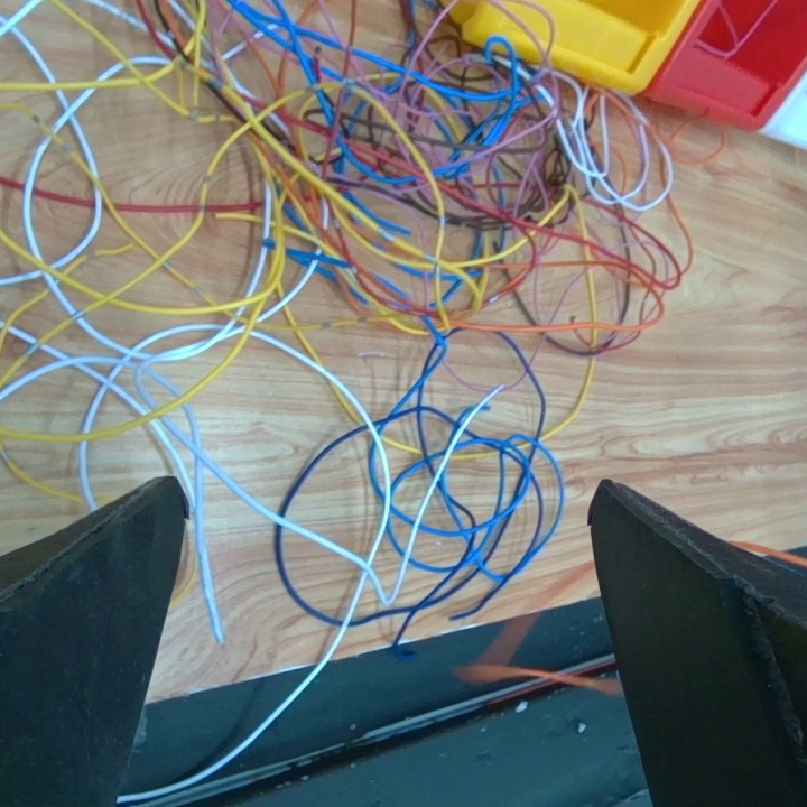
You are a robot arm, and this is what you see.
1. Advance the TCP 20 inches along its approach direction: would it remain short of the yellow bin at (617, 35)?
no
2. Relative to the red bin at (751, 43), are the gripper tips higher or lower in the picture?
lower
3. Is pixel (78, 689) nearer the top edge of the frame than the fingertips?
no
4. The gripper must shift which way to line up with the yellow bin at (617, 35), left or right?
right
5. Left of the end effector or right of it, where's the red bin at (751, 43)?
right
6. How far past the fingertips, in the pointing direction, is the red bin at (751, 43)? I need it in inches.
14.4 inches
